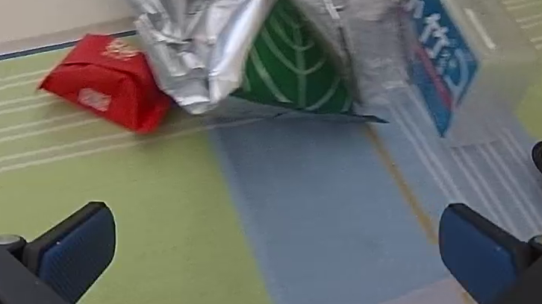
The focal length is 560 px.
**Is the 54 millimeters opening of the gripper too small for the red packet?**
nope

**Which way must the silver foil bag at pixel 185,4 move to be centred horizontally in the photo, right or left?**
right

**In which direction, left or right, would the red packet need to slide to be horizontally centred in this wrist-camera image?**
right

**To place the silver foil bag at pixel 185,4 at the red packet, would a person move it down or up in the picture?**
down

